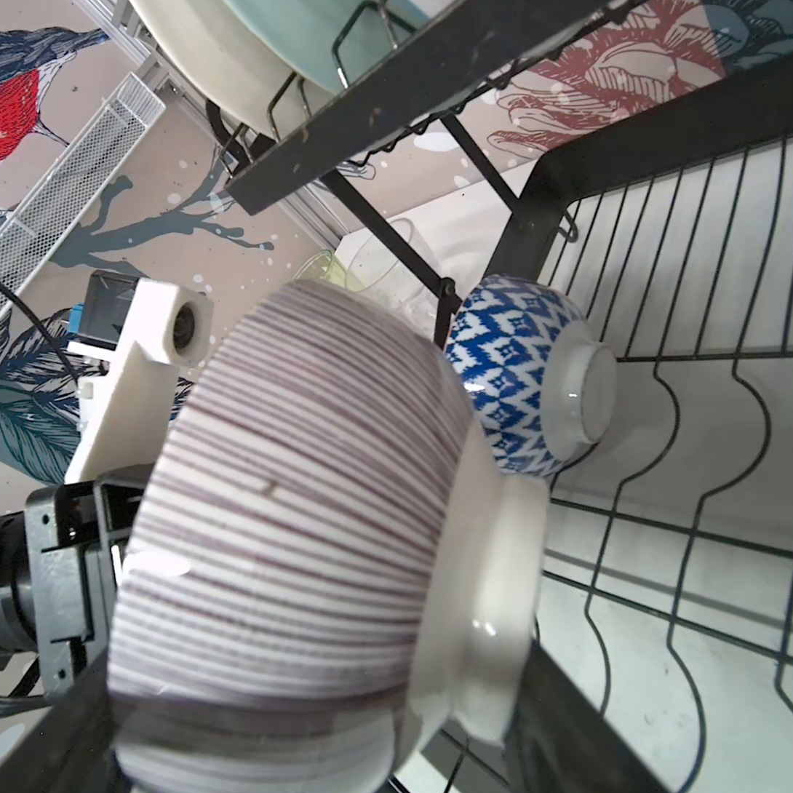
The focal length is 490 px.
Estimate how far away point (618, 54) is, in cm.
44.0
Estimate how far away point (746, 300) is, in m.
0.268
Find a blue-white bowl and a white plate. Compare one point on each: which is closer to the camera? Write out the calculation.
Blue-white bowl: at (537, 369), depth ≈ 23.8 cm
White plate: at (226, 60), depth ≈ 17.9 cm
Comparison: 17.9 < 23.8
Answer: white plate
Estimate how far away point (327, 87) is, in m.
0.164
